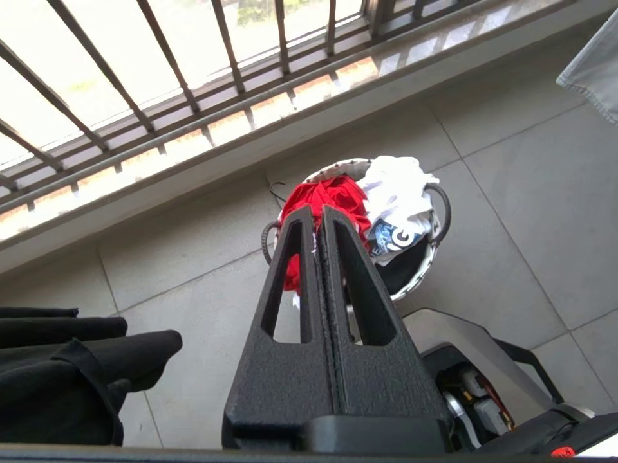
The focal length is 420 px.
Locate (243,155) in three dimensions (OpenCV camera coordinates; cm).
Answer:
(-20.9, -23.9, 130.1)

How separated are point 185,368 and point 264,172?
0.697 meters

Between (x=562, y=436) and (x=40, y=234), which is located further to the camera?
(x=40, y=234)

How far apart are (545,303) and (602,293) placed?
0.553 ft

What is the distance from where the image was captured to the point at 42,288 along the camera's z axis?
4.445 feet

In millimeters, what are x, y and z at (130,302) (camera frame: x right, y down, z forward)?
(-597, 236, 1346)

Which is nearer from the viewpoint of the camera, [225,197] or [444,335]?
[444,335]

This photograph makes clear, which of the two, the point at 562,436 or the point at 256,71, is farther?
the point at 256,71

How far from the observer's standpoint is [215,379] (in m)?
1.286

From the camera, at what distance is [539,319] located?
4.257 ft

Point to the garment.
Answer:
[326, 199]

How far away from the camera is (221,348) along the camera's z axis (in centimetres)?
130.9

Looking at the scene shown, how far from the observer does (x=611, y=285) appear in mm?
1318

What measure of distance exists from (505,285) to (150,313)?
3.691 feet

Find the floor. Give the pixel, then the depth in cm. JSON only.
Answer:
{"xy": [543, 192], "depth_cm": 139.2}

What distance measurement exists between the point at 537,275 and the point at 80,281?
4.828 ft

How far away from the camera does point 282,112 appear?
3.964 feet

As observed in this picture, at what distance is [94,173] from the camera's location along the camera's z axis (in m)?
1.133

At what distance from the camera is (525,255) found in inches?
52.94
